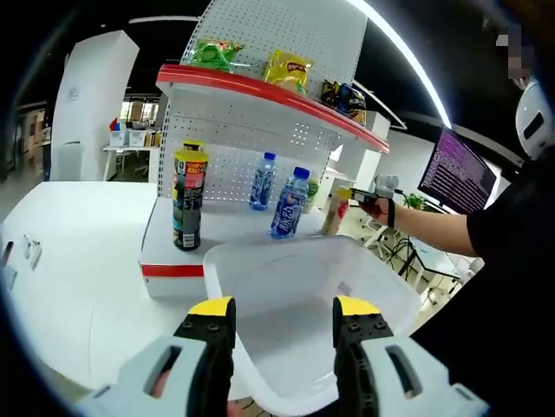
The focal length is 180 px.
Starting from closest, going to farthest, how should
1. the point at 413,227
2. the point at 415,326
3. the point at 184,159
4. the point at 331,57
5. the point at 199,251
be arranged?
the point at 184,159 < the point at 199,251 < the point at 413,227 < the point at 331,57 < the point at 415,326

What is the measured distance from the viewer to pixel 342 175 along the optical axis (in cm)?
363.3

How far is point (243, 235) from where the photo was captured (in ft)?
1.60

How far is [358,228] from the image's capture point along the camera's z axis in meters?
3.29

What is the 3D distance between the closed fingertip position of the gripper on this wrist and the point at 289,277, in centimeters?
33.5

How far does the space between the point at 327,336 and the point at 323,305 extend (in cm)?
11.6

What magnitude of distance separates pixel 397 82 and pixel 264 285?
3.90m

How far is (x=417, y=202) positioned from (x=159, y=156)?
304.2 cm

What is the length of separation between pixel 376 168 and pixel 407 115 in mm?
1964

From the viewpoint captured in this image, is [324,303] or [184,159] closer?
[184,159]

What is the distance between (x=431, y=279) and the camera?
2.23m

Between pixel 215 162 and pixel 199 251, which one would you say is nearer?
pixel 199 251

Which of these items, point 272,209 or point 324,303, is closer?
point 324,303

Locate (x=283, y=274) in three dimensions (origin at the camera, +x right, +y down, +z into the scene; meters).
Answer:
(0.000, 0.154, 0.423)

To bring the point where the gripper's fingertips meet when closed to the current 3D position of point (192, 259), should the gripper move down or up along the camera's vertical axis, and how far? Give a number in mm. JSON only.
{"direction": "down", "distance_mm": 52}

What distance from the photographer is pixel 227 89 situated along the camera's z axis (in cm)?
27.2

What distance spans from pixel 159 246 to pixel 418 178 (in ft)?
16.94

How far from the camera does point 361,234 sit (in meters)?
3.04

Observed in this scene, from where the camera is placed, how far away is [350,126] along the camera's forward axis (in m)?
0.43

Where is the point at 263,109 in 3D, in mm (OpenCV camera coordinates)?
(-71, -366, 583)

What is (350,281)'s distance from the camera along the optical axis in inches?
19.05

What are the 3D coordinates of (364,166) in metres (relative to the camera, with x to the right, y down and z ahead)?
(2.034, -1.112, 4.146)

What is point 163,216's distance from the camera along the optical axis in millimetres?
444

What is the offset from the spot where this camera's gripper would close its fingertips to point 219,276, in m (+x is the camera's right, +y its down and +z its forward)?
(-0.117, 0.074, 0.193)

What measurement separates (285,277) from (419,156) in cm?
511.5

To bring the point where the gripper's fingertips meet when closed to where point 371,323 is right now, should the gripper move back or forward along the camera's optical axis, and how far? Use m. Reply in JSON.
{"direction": "back", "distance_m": 0.058}

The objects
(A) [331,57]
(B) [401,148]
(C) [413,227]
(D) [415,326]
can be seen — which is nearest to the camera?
(C) [413,227]
